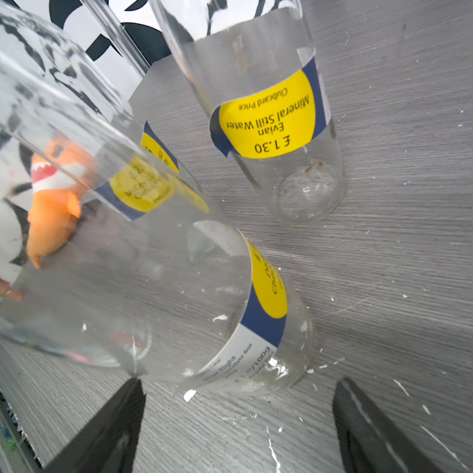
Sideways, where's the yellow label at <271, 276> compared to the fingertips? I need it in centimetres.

1.3 cm right.

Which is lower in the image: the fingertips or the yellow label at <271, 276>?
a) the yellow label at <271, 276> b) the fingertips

b

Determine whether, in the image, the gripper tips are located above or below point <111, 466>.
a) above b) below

a

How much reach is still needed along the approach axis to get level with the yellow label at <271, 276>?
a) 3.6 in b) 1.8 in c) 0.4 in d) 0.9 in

b

